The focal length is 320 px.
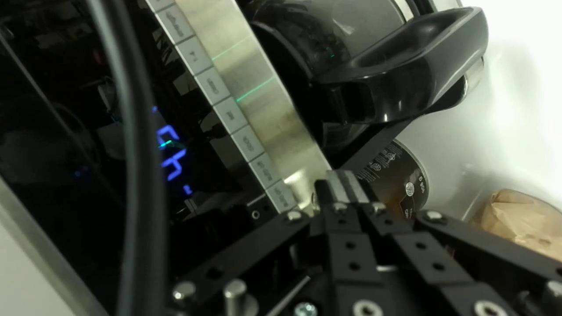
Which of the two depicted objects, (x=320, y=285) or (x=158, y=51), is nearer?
(x=320, y=285)

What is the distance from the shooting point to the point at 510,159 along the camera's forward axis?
353mm

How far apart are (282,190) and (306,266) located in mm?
52

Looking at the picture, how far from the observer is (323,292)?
8.8cm

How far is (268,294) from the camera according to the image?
10.6 cm

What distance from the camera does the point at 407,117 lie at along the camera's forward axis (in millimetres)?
188

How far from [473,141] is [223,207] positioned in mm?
335

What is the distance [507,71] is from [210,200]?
1.042 feet

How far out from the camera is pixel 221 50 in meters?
0.160

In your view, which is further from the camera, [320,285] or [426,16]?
[426,16]

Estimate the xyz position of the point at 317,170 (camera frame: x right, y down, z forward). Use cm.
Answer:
(2.1, 0.6, 18.5)

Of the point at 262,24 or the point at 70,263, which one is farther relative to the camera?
the point at 262,24

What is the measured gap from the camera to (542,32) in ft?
0.934

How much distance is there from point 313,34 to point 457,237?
0.585 ft

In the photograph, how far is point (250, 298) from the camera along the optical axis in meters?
0.091

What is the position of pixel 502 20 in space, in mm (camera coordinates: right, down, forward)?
(204, -128, 297)

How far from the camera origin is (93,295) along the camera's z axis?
0.398 ft
